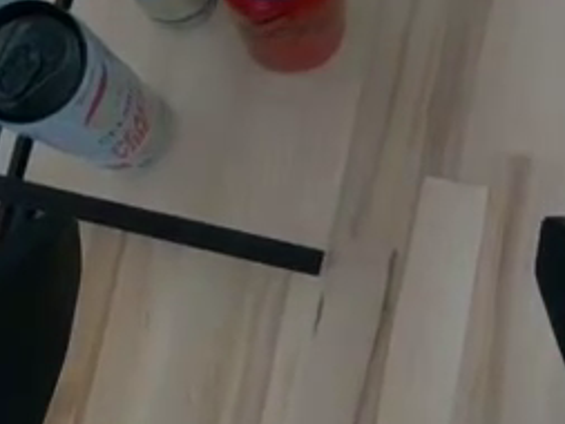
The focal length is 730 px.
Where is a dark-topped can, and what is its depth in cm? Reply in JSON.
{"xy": [52, 85], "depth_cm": 29.9}
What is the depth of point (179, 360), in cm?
46.6
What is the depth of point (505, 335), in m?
0.447
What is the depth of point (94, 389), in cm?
46.8
